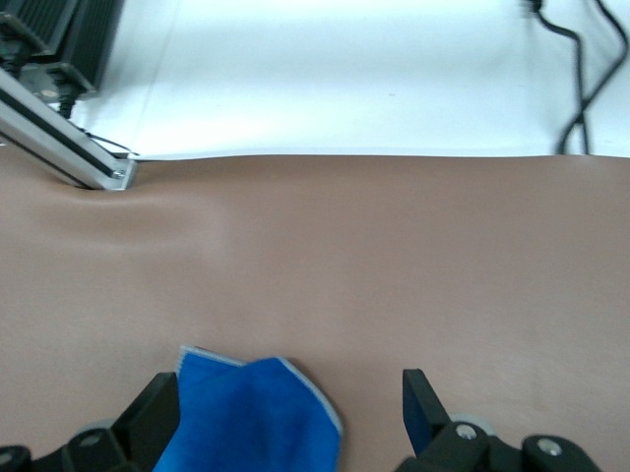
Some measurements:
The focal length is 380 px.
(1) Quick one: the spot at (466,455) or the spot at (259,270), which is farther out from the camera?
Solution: spot at (259,270)
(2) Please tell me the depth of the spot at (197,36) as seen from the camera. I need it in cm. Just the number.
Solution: 49.0
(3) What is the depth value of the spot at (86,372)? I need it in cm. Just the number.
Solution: 35.1
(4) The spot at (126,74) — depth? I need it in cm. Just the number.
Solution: 49.2
